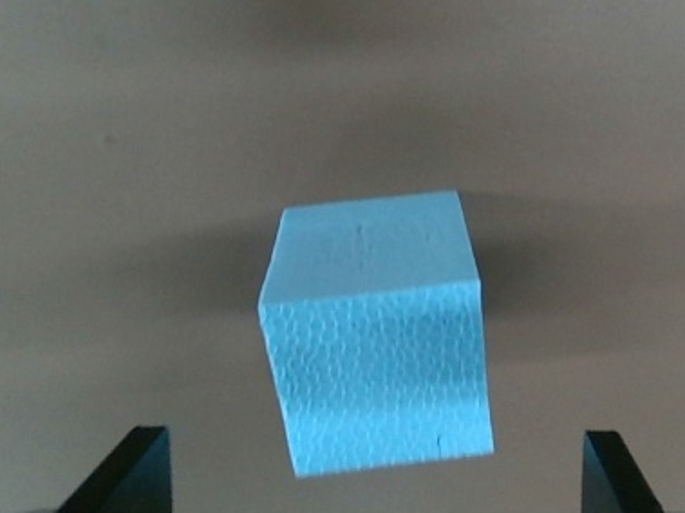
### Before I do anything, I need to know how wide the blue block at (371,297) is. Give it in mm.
59 millimeters

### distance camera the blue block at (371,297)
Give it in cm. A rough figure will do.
19 centimeters

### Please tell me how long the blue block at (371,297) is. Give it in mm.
82 millimeters

